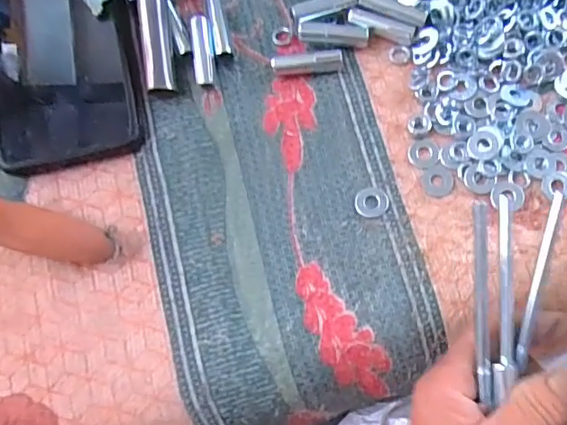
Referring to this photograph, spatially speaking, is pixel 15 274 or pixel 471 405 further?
pixel 15 274

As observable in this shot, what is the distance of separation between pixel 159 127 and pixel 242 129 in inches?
1.89

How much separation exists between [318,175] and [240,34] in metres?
0.11

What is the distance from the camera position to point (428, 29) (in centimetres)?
30.6

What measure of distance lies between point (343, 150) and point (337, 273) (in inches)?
2.94

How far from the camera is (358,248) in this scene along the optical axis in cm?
27.8

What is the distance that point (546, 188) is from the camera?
0.27m

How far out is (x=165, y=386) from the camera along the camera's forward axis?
27.3 centimetres

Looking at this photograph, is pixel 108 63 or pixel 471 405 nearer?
pixel 471 405

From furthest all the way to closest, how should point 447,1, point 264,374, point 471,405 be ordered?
point 447,1
point 264,374
point 471,405

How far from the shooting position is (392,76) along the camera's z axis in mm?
308

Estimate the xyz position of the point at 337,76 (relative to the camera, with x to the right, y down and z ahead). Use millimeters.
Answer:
(35, -85, 313)

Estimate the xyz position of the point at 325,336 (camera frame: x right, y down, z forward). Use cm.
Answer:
(2.4, 6.5, 26.5)

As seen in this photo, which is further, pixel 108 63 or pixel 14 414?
pixel 108 63

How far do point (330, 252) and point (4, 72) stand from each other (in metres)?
0.21

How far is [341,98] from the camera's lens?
309mm

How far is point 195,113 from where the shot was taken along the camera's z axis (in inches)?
12.46

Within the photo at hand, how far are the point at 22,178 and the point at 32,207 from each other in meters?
0.02

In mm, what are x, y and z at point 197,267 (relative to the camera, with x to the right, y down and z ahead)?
(-44, 30, 289)

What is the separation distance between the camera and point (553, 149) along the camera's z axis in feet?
0.90

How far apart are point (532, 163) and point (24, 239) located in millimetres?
281

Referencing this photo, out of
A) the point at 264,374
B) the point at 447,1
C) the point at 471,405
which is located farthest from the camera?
the point at 447,1

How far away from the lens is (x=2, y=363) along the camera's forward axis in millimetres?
295
